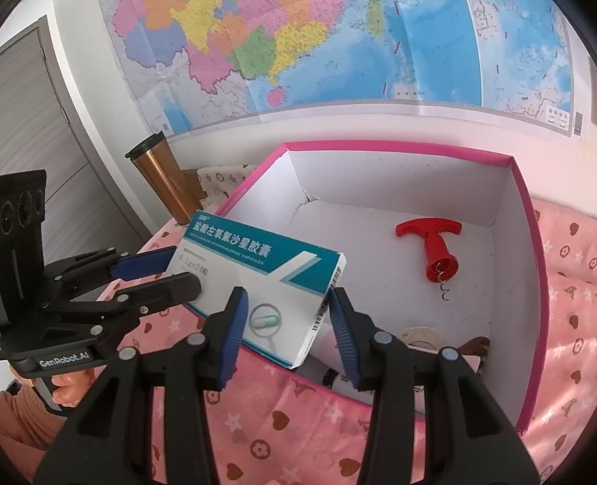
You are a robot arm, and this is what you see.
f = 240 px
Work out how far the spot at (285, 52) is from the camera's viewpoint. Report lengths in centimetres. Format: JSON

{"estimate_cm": 23.1}

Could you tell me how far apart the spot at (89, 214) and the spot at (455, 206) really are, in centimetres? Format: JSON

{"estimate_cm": 152.1}

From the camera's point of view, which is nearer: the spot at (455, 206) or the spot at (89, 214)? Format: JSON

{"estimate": "spot at (455, 206)"}

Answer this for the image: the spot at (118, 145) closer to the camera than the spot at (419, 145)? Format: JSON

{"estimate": false}

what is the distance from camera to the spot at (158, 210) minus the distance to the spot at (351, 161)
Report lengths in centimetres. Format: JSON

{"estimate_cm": 79.7}

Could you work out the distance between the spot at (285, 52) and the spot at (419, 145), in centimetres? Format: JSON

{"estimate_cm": 20.3}

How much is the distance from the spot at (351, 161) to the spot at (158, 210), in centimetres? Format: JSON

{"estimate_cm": 112.3}

